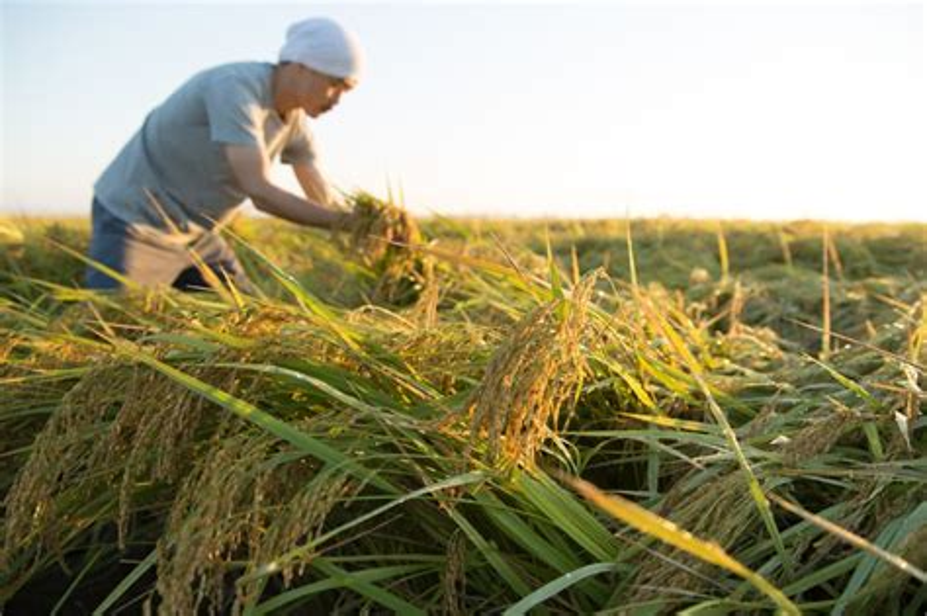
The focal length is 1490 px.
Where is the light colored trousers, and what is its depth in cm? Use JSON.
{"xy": [155, 257], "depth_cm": 395.2}
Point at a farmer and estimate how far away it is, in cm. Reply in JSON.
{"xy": [221, 163], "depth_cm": 385.8}
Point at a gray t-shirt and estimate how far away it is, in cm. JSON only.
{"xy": [198, 153], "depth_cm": 387.2}
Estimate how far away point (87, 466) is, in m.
2.44
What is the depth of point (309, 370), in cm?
237.7
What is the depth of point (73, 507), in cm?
243.8
